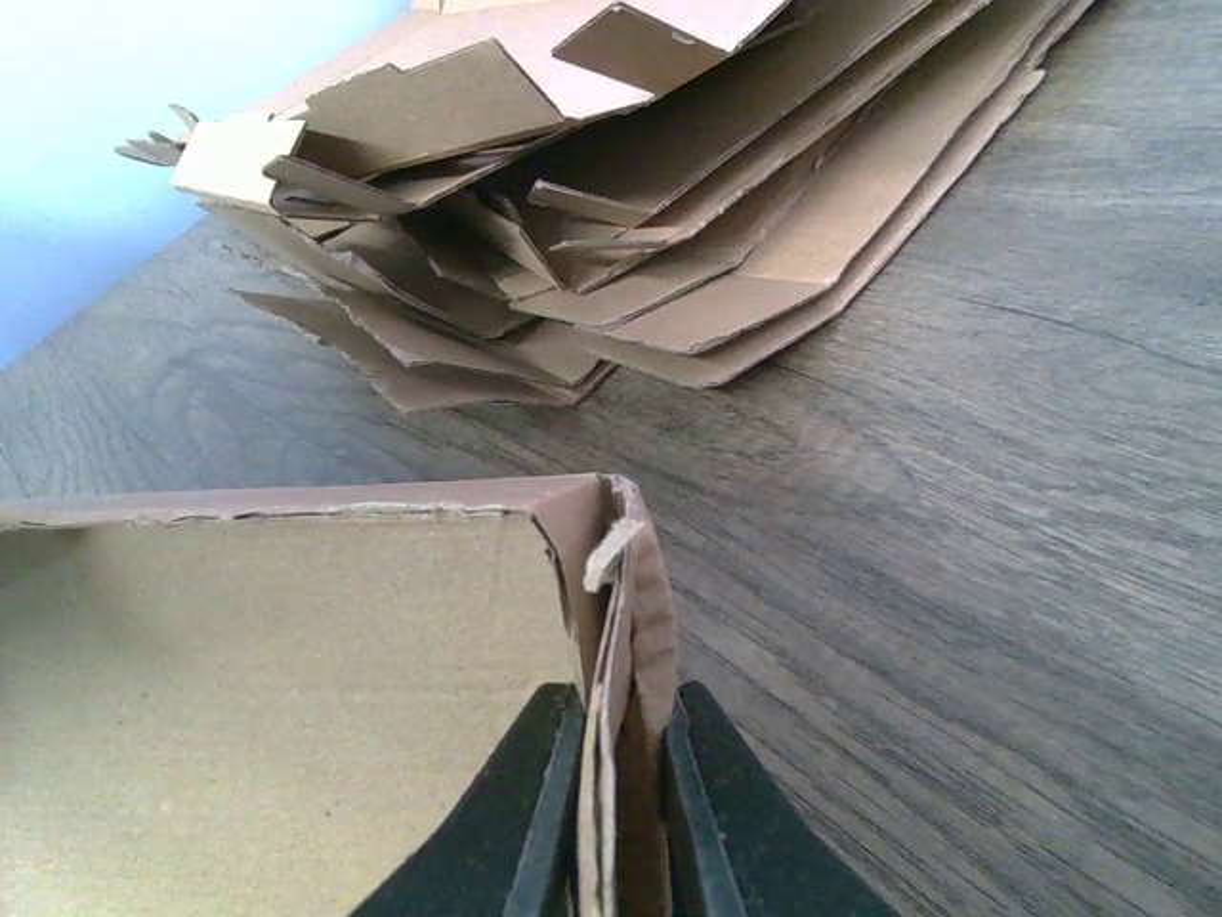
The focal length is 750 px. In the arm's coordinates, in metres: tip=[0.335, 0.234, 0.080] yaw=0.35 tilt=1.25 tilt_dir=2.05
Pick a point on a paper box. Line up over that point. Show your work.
Paper box: at (260, 686)
Where the gripper would land: (749, 878)
Gap right in the picture ≈ -0.083 m
Gap up in the picture ≈ 0.028 m
Picture right, in the arm's axes = (cos(yaw), sin(yaw)) = (cos(0.35), sin(0.35)) = (0.939, 0.343)
Picture up, in the arm's axes = (-sin(yaw), cos(yaw)) = (-0.343, 0.939)
Move = gap right · picture right + gap up · picture up = -0.083 · (0.939, 0.343) + 0.028 · (-0.343, 0.939) = (-0.088, -0.002) m
Goal = tip + move = (0.335, 0.234) + (-0.088, -0.002) = (0.247, 0.232) m
Length of the move = √((-0.088)² + (-0.002)²) = 0.088 m
Lined up before moving (within 0.02 m)? 0.088 ≥ 0.02, so no
